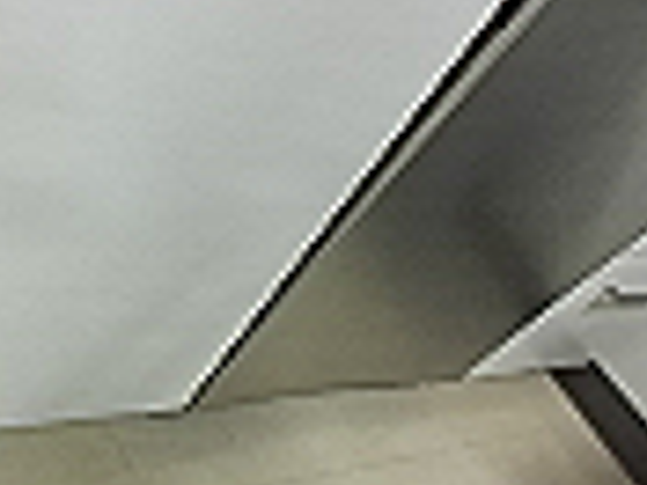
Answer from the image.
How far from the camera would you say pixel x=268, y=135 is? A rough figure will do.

About 56 cm.

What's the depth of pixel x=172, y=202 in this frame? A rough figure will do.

About 57 cm.

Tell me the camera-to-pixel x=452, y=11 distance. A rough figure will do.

About 55 cm.

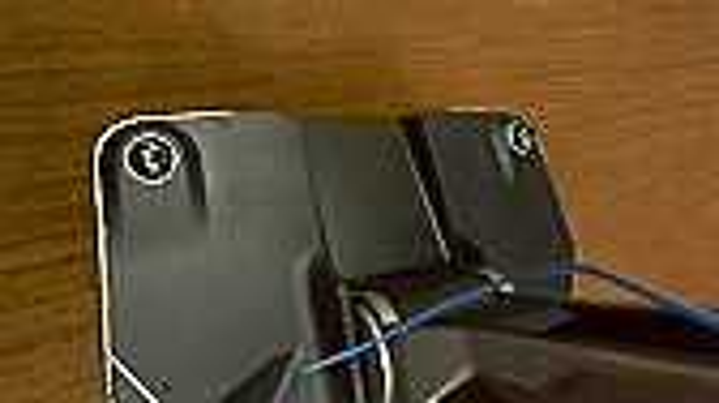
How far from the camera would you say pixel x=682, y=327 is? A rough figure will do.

About 23 cm.

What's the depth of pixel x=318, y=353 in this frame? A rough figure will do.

About 42 cm.

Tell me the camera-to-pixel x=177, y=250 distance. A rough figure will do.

About 41 cm.

